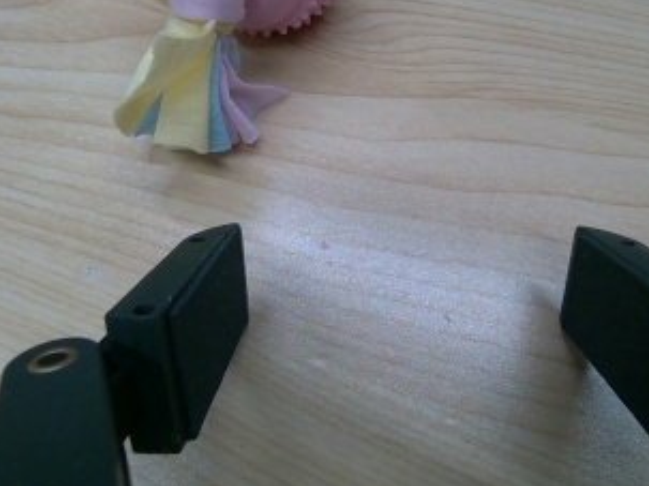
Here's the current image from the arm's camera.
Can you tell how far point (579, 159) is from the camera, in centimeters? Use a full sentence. Point (579, 159) lies at roughly 11.9 cm from the camera.
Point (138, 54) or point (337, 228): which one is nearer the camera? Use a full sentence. In the depth comparison of point (138, 54) and point (337, 228), the closer one is point (337, 228).
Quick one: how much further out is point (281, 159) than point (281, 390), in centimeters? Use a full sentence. Along the viewing axis, point (281, 159) lies beyond point (281, 390) by 2.8 cm.
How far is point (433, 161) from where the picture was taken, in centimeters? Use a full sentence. The depth of point (433, 161) is 12.2 cm.
